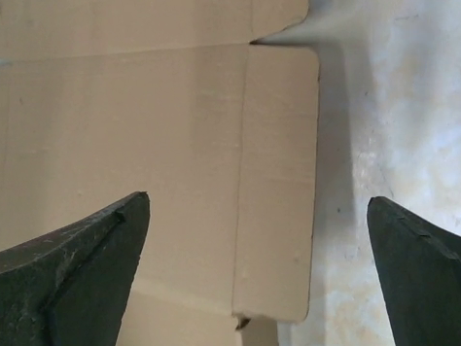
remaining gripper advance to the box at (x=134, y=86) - 152mm
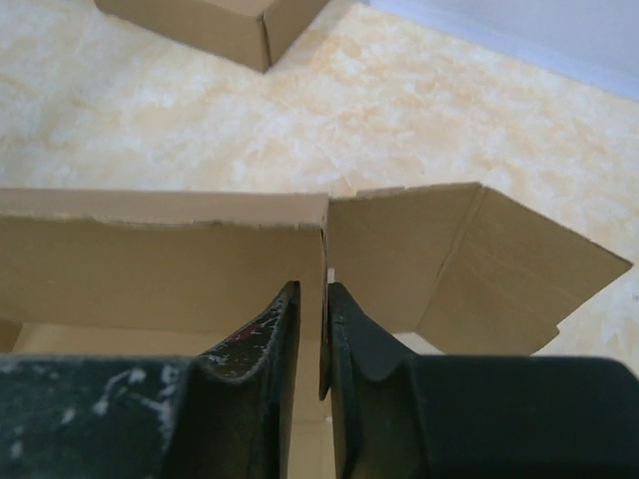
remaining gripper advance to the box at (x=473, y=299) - 34mm
